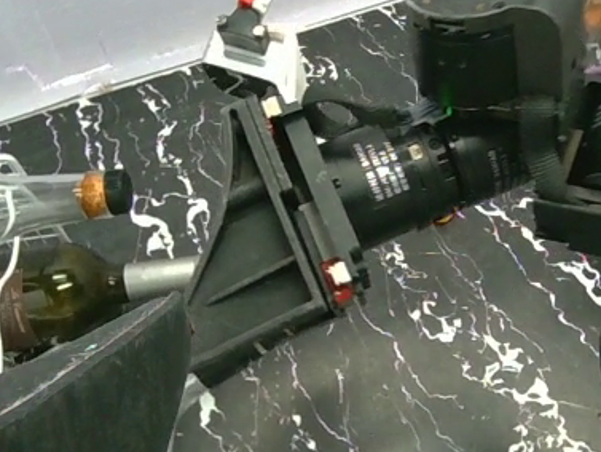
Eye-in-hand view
Relative to the camera, point (483,304) is deeper than point (475,24) by 29.4 cm.
The z-distance from the camera to point (308,433) is 50.6 cm.
As far as I can tell, point (566,253) is 57.2 cm from the camera.
The range from the camera to point (125,406) is 12.1 cm.
Of point (107,443) and point (426,379), the shallower in depth is point (107,443).
The direct distance between point (308,433) and point (475,24) works out to 34.3 cm.
Taking depth into account, point (566,253) and point (483,304) are 9.2 cm apart.
